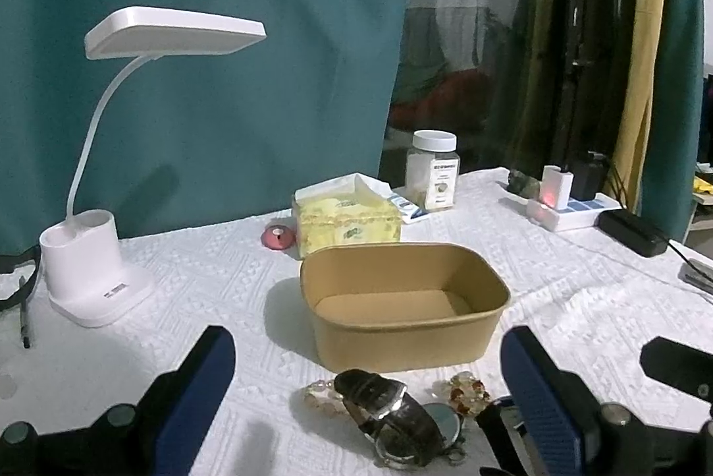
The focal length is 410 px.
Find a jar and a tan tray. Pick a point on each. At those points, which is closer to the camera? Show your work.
Jar: at (430, 175), depth ≈ 57.7 cm
Tan tray: at (390, 306), depth ≈ 37.5 cm
Compare the depths: 37.5 < 57.7
Closer: tan tray
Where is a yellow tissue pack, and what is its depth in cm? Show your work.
Pixel: (343, 214)
Edges: (296, 221), (394, 205)
Apparent size = sqrt((394 - 296)^2 + (221 - 205)^2) = 99 px
Real size ≈ 11.8 cm
Depth = focal length * real size / apparent size = 410 * 11.8 / 99 = 48.9 cm
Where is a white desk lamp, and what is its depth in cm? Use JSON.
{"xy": [94, 289], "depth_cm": 33.0}
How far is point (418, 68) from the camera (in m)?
1.450
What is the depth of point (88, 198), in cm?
41.2
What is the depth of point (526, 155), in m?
1.340
